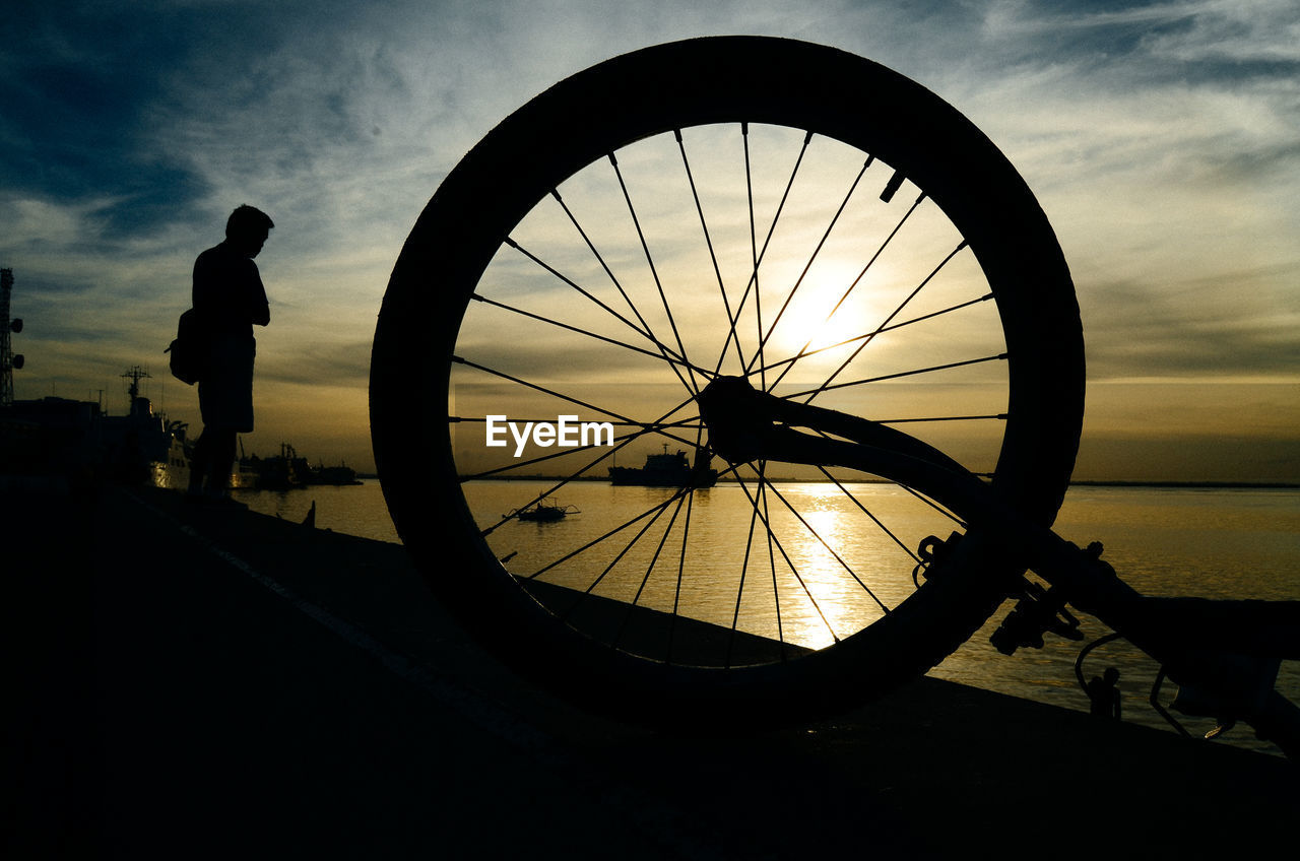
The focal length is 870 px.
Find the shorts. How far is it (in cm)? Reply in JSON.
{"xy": [228, 387], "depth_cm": 498.6}
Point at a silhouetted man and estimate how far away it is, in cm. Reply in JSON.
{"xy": [228, 346], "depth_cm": 497.1}
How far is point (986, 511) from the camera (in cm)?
208.4
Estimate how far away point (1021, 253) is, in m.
2.22
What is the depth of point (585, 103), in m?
2.14
